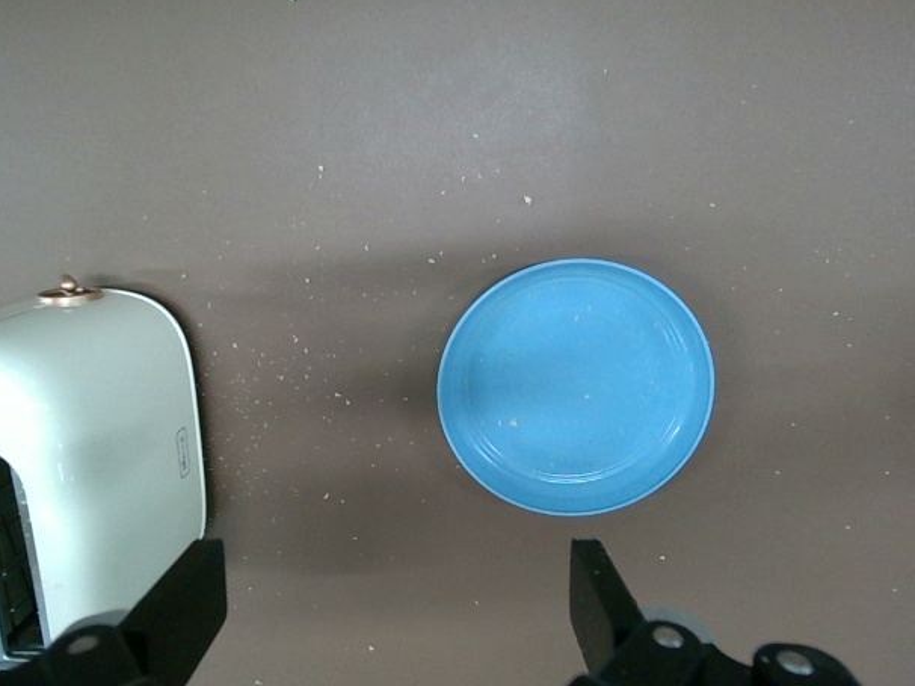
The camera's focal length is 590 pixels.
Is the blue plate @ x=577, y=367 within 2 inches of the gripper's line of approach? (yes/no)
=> no
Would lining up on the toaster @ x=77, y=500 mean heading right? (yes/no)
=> no
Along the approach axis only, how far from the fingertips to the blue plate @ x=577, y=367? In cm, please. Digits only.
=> 27.5
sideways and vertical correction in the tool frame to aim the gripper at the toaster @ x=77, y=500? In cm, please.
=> left by 18.8, then down by 4.6
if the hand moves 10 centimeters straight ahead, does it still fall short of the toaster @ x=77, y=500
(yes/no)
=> yes
